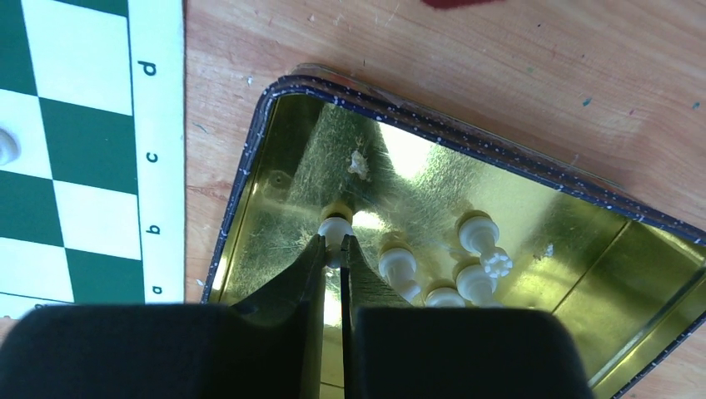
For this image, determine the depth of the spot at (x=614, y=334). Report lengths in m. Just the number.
0.155
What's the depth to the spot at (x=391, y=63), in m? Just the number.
0.140
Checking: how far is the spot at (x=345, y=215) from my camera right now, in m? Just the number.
0.164
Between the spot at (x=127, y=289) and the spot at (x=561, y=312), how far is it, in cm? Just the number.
22.9
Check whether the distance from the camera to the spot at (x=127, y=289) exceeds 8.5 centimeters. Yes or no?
Yes
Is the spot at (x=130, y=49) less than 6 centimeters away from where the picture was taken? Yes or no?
No
